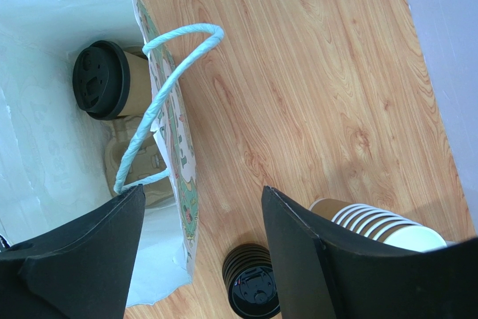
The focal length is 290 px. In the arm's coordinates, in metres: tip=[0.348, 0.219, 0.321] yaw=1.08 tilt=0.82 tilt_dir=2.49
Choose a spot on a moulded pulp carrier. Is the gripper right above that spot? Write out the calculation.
Moulded pulp carrier: pixel (146, 162)
Where the gripper would land: (173, 154)
Gap right in the image ≈ -0.041 m
Gap up in the image ≈ -0.010 m
Image right, in the arm's axes = (cos(yaw), sin(yaw)) = (cos(1.08), sin(1.08)) = (0.471, 0.882)
Image up, in the arm's axes = (-sin(yaw), cos(yaw)) = (-0.882, 0.471)
Move = gap right × image right + gap up × image up = -0.041 × (0.471, 0.882) + (-0.010) × (-0.882, 0.471) = (-0.010, -0.041) m
Goal = tip + move = (0.348, 0.219) + (-0.010, -0.041) = (0.338, 0.178) m
Length of the move = √((-0.010)² + (-0.041)²) = 0.042 m
Lined up (within 0.02 m)? 0.042 ≥ 0.02, so no
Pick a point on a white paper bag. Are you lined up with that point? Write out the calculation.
White paper bag: pixel (24, 132)
Where the gripper would land: (173, 154)
Gap right in the image ≈ -0.131 m
Gap up in the image ≈ 0.033 m
Image right, in the arm's axes = (cos(yaw), sin(yaw)) = (cos(1.08), sin(1.08)) = (0.471, 0.882)
Image up, in the arm's axes = (-sin(yaw), cos(yaw)) = (-0.882, 0.471)
Move = gap right × image right + gap up × image up = -0.131 × (0.471, 0.882) + 0.033 × (-0.882, 0.471) = (-0.091, -0.100) m
Goal = tip + move = (0.348, 0.219) + (-0.091, -0.100) = (0.257, 0.119) m
Length of the move = √((-0.091)² + (-0.100)²) = 0.135 m
Lined up (within 0.02 m)? 0.135 ≥ 0.02, so no
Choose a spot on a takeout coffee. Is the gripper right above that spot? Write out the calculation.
Takeout coffee: pixel (107, 79)
Where the gripper would land: (173, 154)
Gap right in the image ≈ -0.075 m
Gap up in the image ≈ 0.089 m
Image right, in the arm's axes = (cos(yaw), sin(yaw)) = (cos(1.08), sin(1.08)) = (0.471, 0.882)
Image up, in the arm's axes = (-sin(yaw), cos(yaw)) = (-0.882, 0.471)
Move = gap right × image right + gap up × image up = -0.075 × (0.471, 0.882) + 0.089 × (-0.882, 0.471) = (-0.114, -0.024) m
Goal = tip + move = (0.348, 0.219) + (-0.114, -0.024) = (0.234, 0.195) m
Length of the move = √((-0.114)² + (-0.024)²) = 0.116 m
Lined up (within 0.02 m)? 0.116 ≥ 0.02, so no
